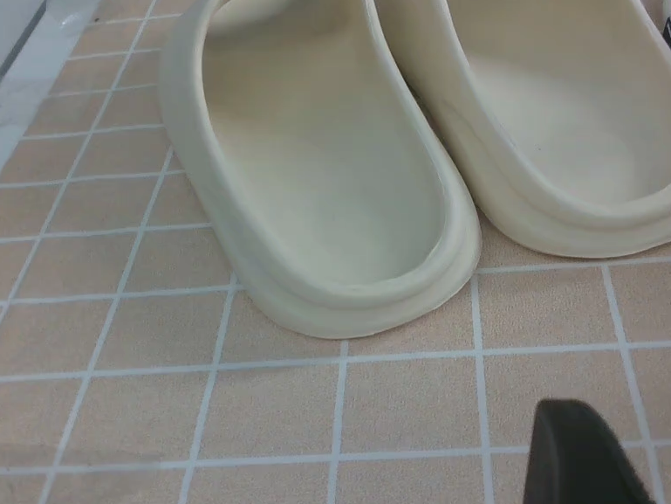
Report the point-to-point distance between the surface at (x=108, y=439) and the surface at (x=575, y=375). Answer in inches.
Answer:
6.5 inches
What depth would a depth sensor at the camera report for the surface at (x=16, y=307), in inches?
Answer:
13.5 inches
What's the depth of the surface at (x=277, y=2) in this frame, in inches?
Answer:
14.6 inches
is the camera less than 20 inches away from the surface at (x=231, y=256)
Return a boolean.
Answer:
true
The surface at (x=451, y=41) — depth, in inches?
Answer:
12.6 inches
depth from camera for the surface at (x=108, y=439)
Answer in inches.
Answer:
11.1 inches
